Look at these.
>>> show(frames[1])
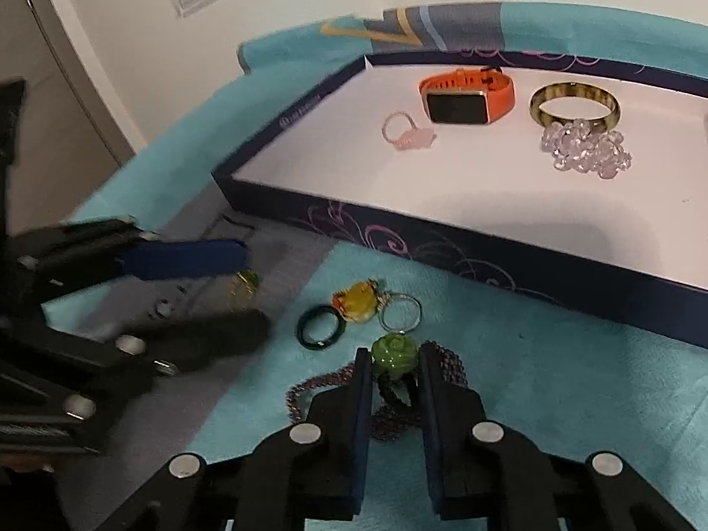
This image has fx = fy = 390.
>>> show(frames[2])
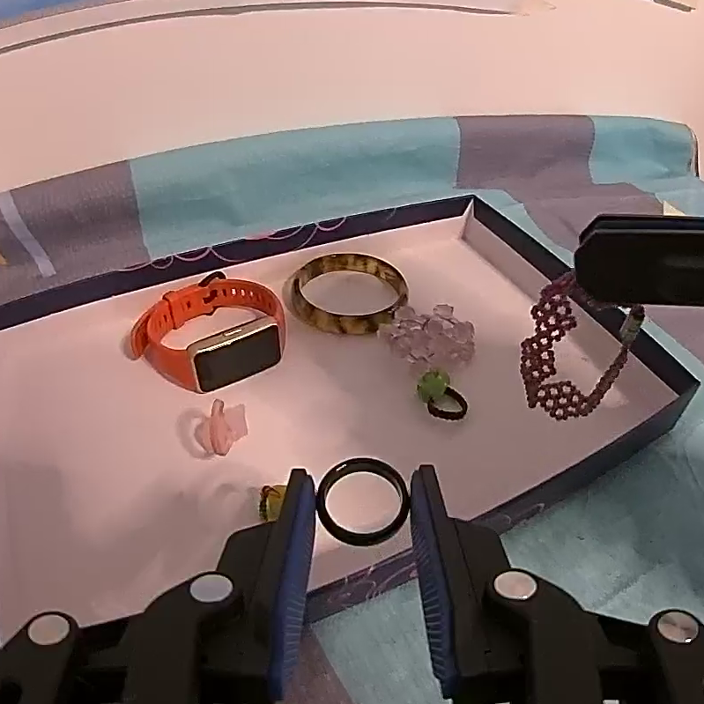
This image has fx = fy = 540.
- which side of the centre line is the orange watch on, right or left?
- left
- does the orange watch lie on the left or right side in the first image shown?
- right
